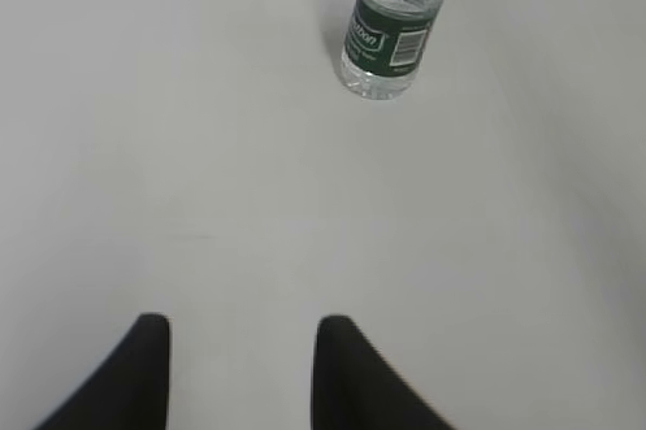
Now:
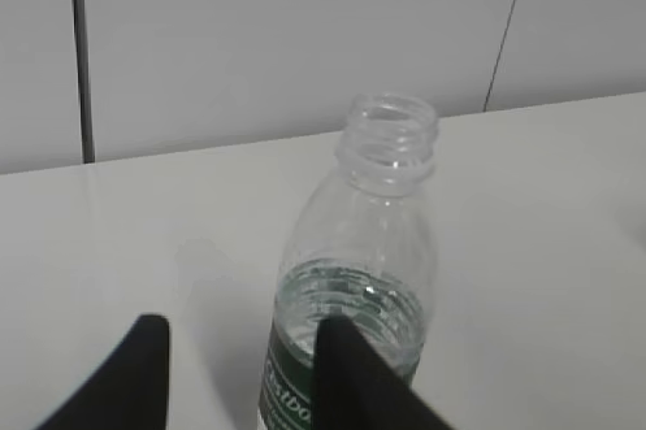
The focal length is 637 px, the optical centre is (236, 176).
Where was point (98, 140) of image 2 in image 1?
out of view
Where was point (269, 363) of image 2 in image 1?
[353, 17]
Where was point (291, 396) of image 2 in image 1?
[360, 28]
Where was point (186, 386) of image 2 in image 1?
[306, 36]
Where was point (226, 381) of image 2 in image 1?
[331, 38]
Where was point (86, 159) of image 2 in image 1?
out of view
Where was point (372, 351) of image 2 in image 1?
on the gripper
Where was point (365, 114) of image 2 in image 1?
out of view
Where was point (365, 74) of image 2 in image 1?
out of view
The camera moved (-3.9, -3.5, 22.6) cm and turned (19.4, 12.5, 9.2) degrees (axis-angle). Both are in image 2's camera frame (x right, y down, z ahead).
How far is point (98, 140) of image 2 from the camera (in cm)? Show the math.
Same point in image 1: out of view, so can't triangulate
Estimated depth ~ 49.0 cm
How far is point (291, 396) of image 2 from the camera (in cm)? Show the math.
Same point in image 1: (360, 28)
Lens distortion: small
With the camera's turn undone = (360, 28) rotated by (-19.4, -12.5, -9.2) degrees = (210, 241)
Shift in y = 241 - 396 = -155 px
Pixels from centre = 241 - 176 = 65 px
Depth = (focal length * move down - pixels from centre * move ahead) / shift = (637 * (-3.5) - 65 * 22.6) / (-155) = (-2229.5 - 1469) / (-155) = -3698.5 / (-155) = 23.9 cm
